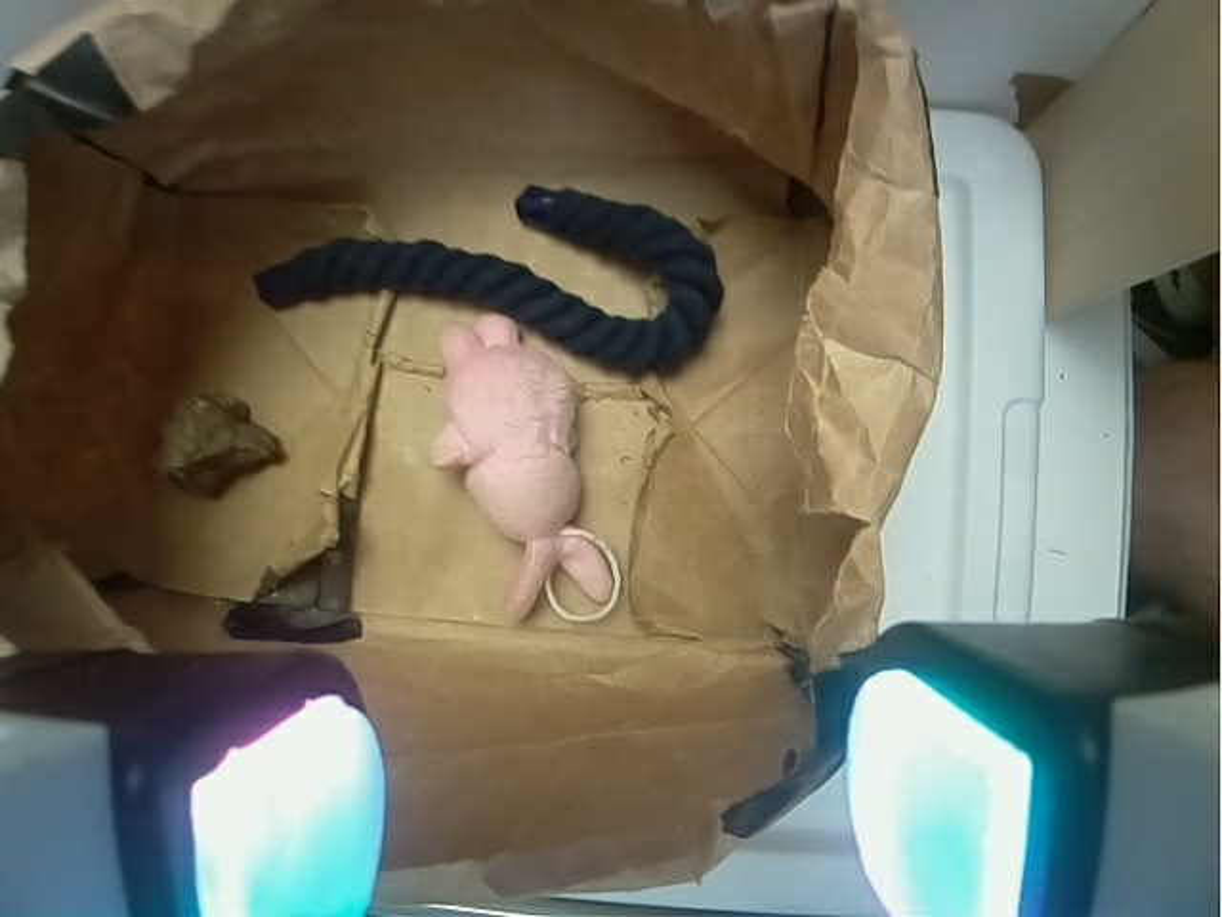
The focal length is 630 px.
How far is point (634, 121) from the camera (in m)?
0.215
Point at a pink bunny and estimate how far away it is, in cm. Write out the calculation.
Location: (512, 457)
Edges: (484, 315), (538, 599)
Apparent size = √((538 - 484)² + (599 - 315)²) = 289 px
Real size ≈ 10.0 cm
Distance = focal length × real size / apparent size = 630 × 10.0 / 289 = 21.8 cm
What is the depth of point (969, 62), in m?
0.201
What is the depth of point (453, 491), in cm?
23.2
